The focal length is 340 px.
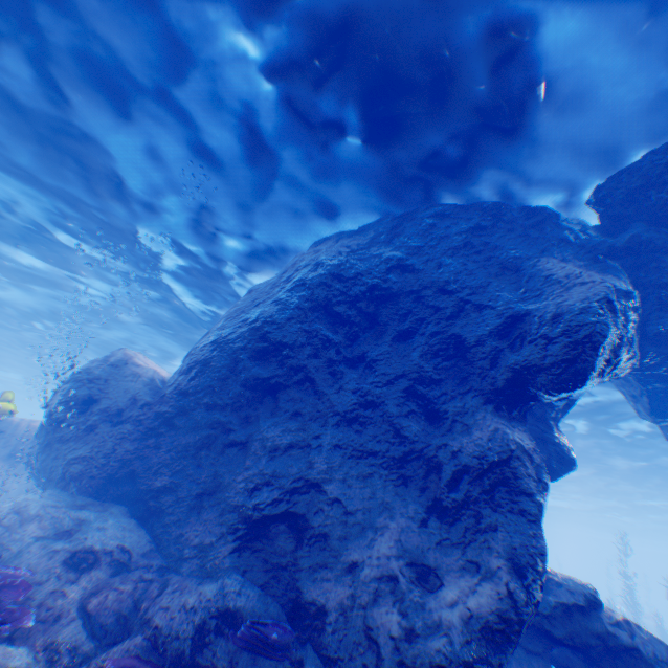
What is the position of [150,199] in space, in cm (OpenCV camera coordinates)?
(-561, -411, 1023)

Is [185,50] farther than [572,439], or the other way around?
[572,439]

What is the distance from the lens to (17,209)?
1187 cm

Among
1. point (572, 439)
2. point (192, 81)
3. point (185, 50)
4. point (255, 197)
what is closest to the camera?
point (185, 50)

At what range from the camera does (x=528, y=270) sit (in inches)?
291

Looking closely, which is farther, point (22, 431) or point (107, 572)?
point (22, 431)

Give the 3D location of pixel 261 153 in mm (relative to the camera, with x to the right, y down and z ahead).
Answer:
(-1783, -4426, 8211)

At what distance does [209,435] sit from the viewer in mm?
7391

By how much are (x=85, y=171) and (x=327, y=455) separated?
1055cm

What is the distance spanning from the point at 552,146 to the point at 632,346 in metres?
4.51

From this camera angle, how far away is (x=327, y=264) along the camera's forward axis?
8.24 metres

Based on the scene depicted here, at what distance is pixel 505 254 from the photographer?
780 centimetres

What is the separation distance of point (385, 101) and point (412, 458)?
23.4 feet

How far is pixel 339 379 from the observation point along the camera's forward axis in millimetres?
7531

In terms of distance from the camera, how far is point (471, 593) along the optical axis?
4640 mm

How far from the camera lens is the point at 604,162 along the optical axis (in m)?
6.93

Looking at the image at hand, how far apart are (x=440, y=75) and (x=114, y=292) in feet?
51.8

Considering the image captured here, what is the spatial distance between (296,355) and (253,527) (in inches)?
137

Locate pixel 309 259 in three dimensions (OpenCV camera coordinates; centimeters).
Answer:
(-65, -198, 886)

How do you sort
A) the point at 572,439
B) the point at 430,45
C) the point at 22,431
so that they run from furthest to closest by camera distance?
the point at 572,439, the point at 22,431, the point at 430,45

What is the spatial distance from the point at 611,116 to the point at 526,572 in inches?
314

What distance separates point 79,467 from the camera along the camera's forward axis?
7461mm
